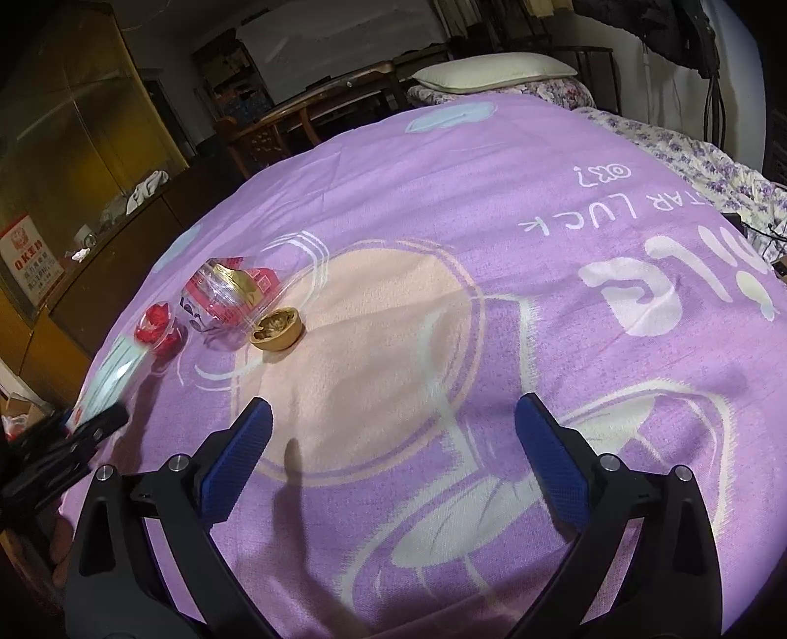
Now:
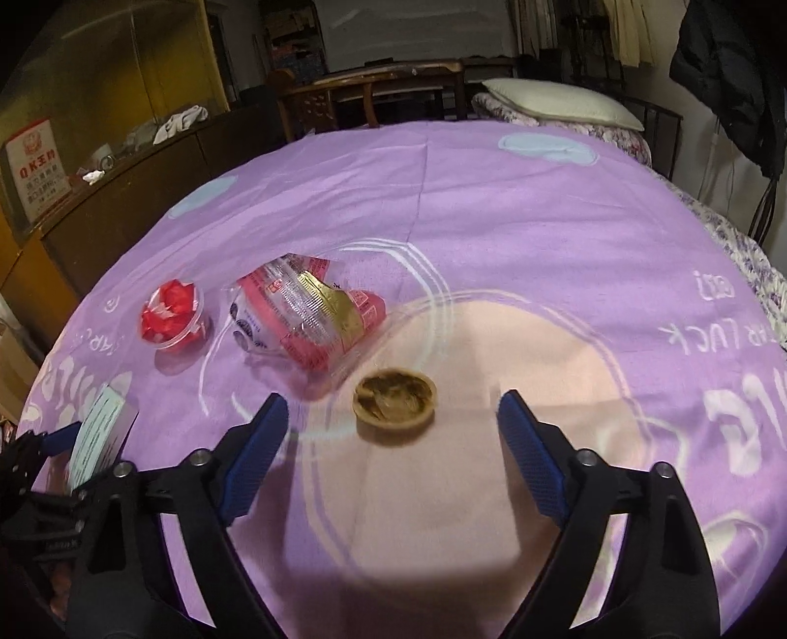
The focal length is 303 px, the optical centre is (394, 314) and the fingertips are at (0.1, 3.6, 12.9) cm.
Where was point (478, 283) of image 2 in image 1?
[350, 241]
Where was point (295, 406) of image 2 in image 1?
[229, 356]
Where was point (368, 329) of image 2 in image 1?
[267, 293]
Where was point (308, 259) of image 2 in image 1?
[225, 259]
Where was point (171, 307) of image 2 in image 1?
[155, 323]
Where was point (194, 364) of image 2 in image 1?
[175, 358]
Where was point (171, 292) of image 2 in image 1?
[154, 314]
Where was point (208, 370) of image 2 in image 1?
[182, 357]
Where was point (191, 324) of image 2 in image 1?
[168, 328]
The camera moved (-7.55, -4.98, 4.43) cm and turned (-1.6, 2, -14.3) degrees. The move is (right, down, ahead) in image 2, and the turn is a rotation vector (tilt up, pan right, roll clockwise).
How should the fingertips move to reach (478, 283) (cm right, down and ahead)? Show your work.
Same point in image 1: (350, 241)
Lens distortion: small
With the camera's turn undone = (350, 241) rotated by (1.6, -2, 14.3) degrees = (360, 222)
Shift in x = 360 - 478 = -118 px
Pixels from centre = 360 - 394 = -34 px
Depth = (focal length * move right - pixels from centre * move ahead) / shift = (303 * (-7.55) - (-34) * 4.43) / (-118) = (-2287.65 - (-150.62)) / (-118) = -2137.03 / (-118) = 18.1 cm
Right of the camera ≈ 5.2 cm
Down from the camera ≈ -1.9 cm
Offset = (right, down, depth) - fingertips = (5.2, -1.9, 18.1) - (0.1, 3.6, 12.9) = (5.1, -5.5, 5.2) cm
Is that point where the fingertips would close? no
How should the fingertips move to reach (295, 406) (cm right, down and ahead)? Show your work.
Same point in image 1: (229, 356)
Lens distortion: noticeable, but triangulation still works here
With the camera's turn undone = (229, 356) rotated by (1.6, -2, 14.3) degrees = (211, 304)
Shift in y = 304 - 406 = -102 px
Pixels from centre = 304 - 314 = -10 px
Depth = (focal length * move down - pixels from centre * move ahead) / shift = (303 * (-4.98) - (-10) * 4.43) / (-102) = (-1508.94 - (-44.3)) / (-102) = -1464.64 / (-102) = 14.4 cm
Right of the camera ≈ -5.0 cm
Down from the camera ≈ 4.7 cm
Offset = (right, down, depth) - fingertips = (-5.0, 4.7, 14.4) - (0.1, 3.6, 12.9) = (-5.1, 1.1, 1.5) cm
Is that point where the fingertips would close? no
